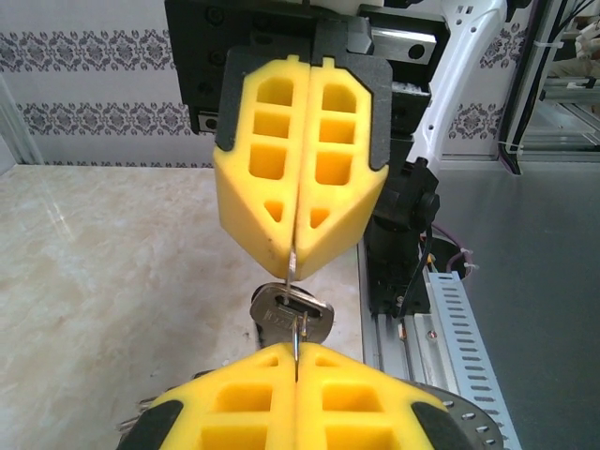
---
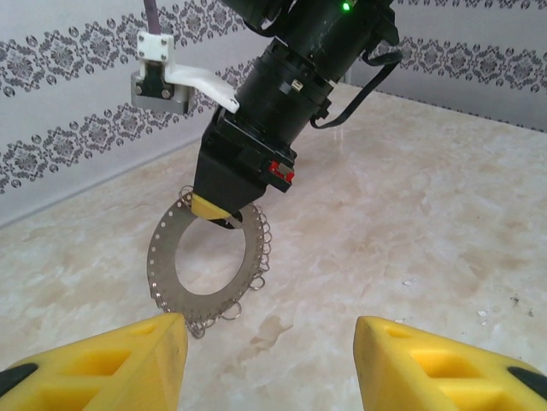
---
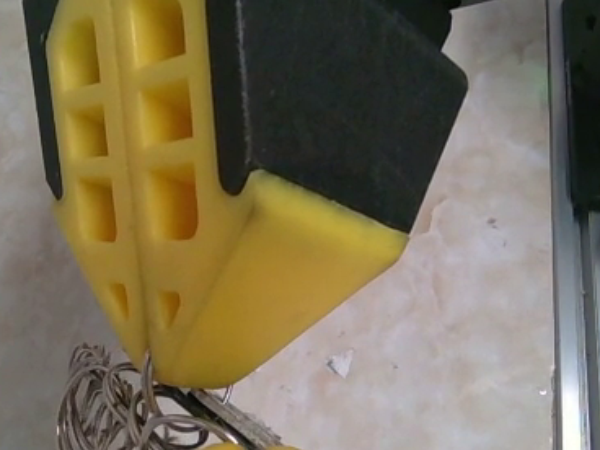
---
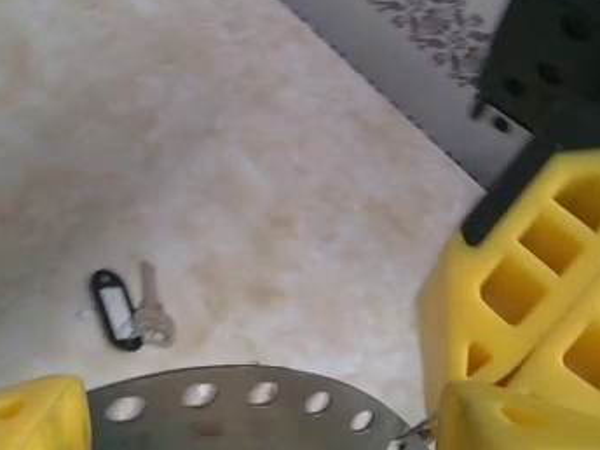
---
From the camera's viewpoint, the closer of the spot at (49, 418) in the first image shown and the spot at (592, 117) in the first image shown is the spot at (49, 418) in the first image shown.
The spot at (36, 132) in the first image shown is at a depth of thirty-two inches.
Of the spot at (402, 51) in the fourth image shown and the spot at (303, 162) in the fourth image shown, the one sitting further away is the spot at (402, 51) in the fourth image shown.
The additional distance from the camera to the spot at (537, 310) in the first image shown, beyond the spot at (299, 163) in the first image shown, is thirteen inches.
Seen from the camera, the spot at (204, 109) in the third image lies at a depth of three inches.
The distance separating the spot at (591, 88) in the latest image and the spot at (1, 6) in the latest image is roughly sixteen inches.
